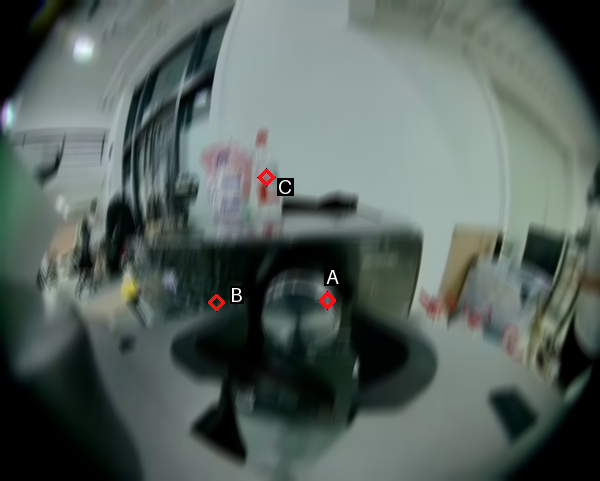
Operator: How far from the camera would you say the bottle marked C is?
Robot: 13.3in.
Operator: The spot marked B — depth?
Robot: 4.9in.
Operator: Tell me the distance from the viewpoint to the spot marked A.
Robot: 3.5in.
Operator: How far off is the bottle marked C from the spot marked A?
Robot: 13.2in.
